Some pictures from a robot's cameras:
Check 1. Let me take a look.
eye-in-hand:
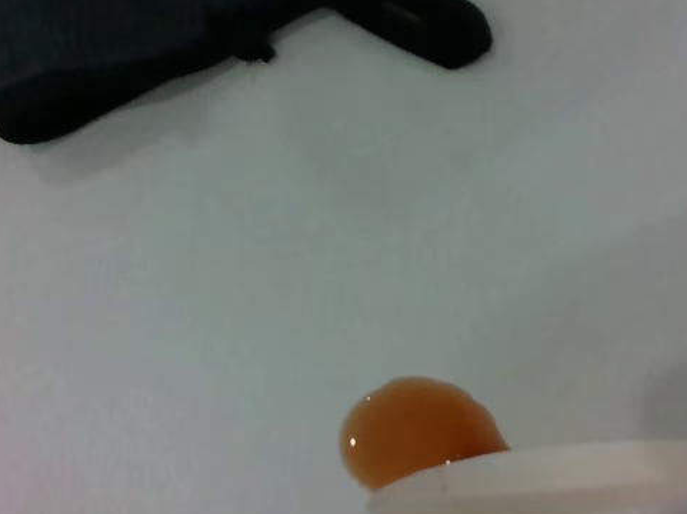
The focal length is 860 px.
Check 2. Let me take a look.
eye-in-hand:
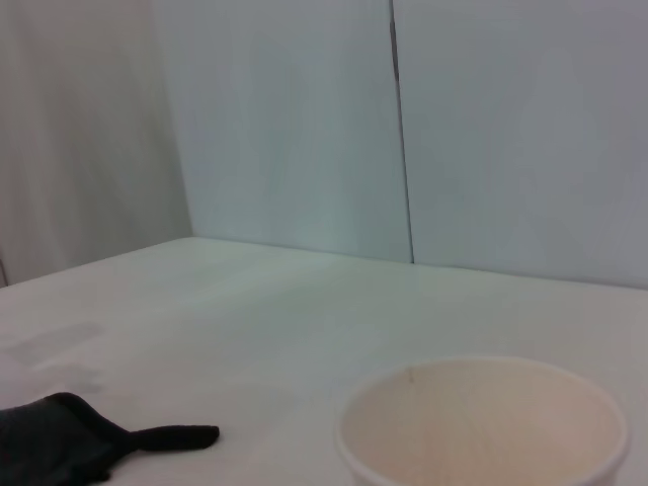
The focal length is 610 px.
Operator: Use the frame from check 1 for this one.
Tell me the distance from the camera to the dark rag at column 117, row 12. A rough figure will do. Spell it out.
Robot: twenty-three centimetres
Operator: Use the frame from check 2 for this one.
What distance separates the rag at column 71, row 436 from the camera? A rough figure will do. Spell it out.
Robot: thirty-one centimetres
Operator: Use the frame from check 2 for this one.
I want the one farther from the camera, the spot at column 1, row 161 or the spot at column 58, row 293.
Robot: the spot at column 1, row 161
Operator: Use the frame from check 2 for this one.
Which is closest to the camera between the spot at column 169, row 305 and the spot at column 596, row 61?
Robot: the spot at column 596, row 61
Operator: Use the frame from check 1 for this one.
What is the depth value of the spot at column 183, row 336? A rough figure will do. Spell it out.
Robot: twenty-three centimetres
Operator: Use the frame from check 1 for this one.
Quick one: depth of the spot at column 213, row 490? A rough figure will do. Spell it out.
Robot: twenty-two centimetres
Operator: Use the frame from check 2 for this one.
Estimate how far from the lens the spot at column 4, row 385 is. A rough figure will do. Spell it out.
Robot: forty-five centimetres
